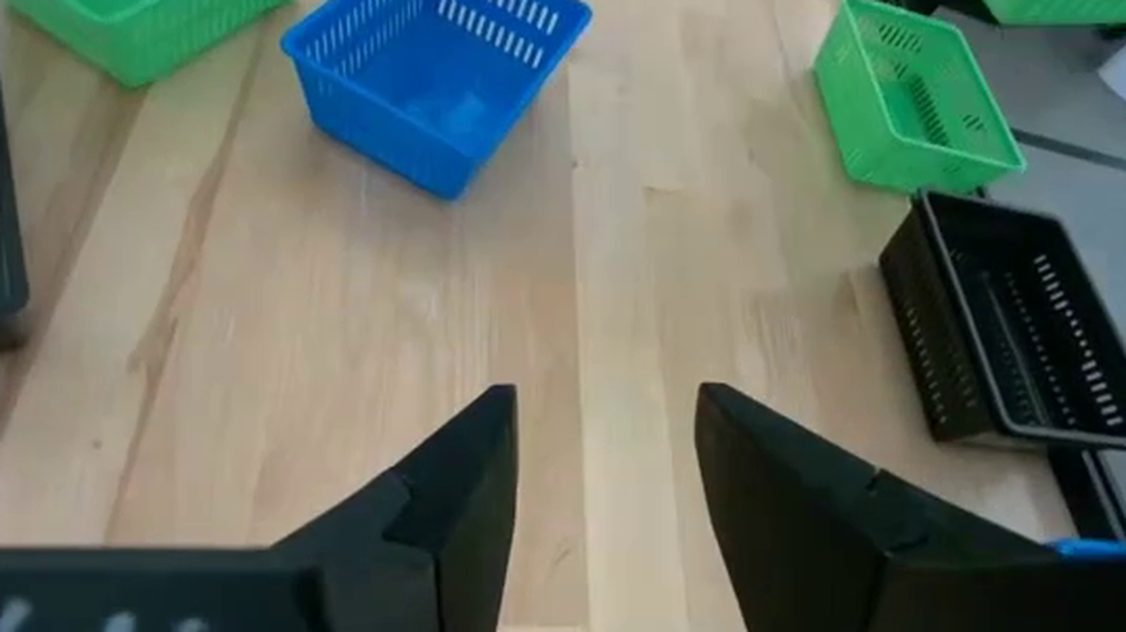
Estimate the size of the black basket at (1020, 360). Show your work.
Physical span: about 15.5 cm
Edge pixels: (933, 192), (1054, 445)
Span in the image = sqrt((1054 - 933)^2 + (445 - 192)^2) = 280 px
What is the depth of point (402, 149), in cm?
34.1
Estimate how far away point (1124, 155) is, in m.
2.42
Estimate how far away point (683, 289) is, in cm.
38.7
